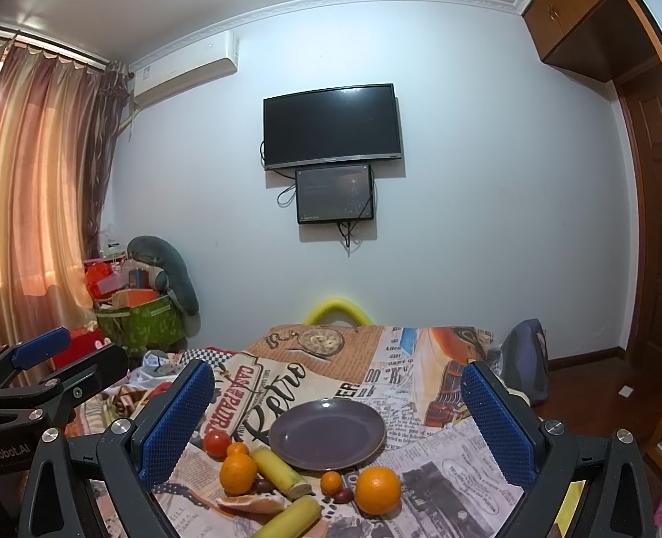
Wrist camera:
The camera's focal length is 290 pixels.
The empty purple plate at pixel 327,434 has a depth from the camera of 0.44 meters.
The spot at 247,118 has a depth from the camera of 1.56 meters.
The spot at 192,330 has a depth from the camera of 1.78 meters.
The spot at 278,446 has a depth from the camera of 0.41 meters.
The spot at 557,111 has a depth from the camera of 1.25 meters.
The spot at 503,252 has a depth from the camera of 1.43 meters.
